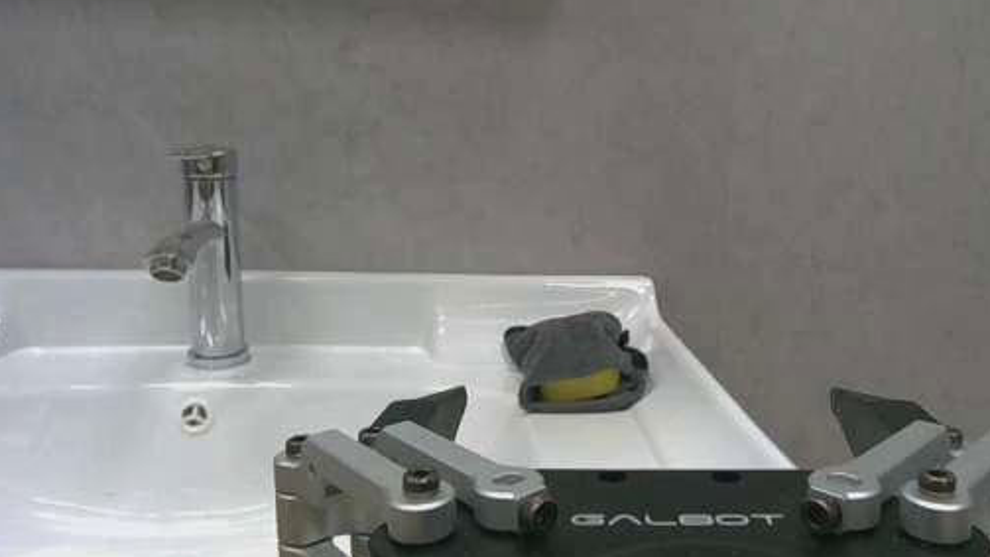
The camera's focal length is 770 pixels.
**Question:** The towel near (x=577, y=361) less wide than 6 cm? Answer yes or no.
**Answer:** no

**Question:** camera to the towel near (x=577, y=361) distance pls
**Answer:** 0.622 m

